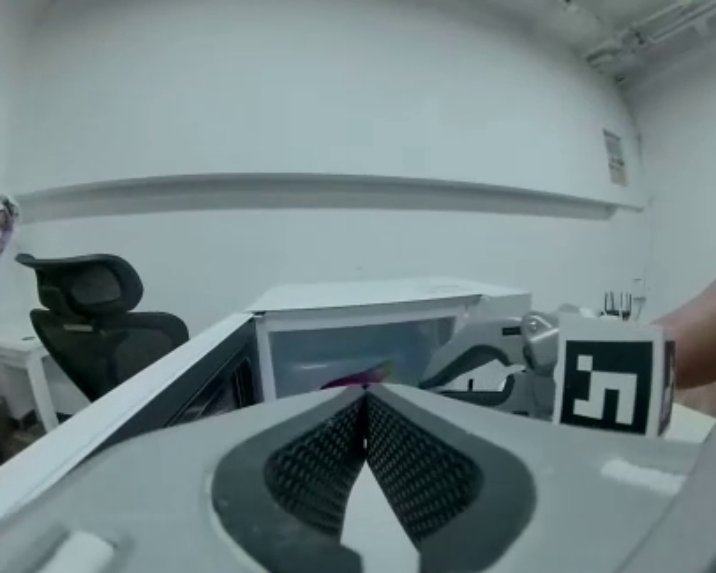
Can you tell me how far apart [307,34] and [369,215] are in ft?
3.73

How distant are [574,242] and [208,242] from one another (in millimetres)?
2666

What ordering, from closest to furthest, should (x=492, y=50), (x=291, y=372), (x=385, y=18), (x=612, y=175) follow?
(x=291, y=372), (x=385, y=18), (x=492, y=50), (x=612, y=175)

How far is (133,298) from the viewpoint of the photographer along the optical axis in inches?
21.04

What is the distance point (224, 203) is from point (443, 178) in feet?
3.99

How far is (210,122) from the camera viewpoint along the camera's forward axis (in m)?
1.10

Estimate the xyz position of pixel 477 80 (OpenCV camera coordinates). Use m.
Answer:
(0.790, -1.354, 1.358)

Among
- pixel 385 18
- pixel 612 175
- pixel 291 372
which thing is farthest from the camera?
pixel 612 175

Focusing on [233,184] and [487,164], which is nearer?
[233,184]

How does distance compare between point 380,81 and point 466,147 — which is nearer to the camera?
point 380,81

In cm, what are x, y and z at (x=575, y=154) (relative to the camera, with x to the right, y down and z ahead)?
(177.4, -103.3, 161.7)

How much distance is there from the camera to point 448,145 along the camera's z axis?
4.504ft

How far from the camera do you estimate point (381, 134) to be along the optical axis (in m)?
1.29

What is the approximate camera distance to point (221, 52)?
3.386 feet

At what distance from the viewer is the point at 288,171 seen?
3.998 feet

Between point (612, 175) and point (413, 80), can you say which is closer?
point (413, 80)

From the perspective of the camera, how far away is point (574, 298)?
191.9 centimetres

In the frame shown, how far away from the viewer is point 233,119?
1.12m

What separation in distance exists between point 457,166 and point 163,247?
1718 mm

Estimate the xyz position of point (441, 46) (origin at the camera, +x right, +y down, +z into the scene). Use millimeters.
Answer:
(542, -1551, 1279)

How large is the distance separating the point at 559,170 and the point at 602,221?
0.88 metres

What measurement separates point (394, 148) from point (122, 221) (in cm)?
155.8

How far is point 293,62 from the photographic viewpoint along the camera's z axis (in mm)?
1129
